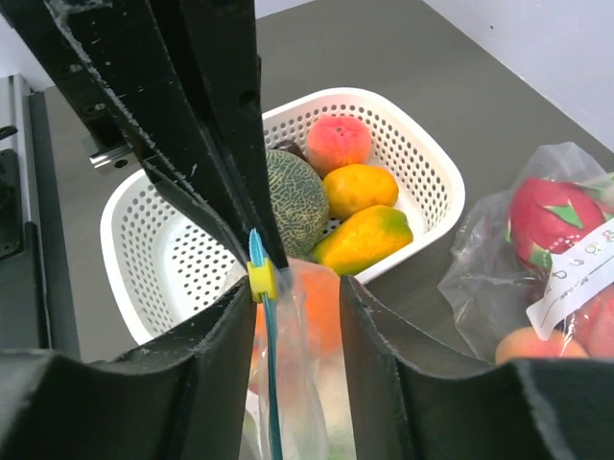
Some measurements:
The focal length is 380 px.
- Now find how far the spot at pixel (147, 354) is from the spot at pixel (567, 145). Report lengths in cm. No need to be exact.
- 46 centimetres
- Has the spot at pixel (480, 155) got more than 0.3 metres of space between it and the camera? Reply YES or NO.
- YES
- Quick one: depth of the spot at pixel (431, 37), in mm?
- 647 millimetres
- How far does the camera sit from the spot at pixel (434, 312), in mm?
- 402 millimetres
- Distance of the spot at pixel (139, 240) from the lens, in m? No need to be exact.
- 0.43 metres
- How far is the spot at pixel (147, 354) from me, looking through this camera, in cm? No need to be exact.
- 8 centimetres
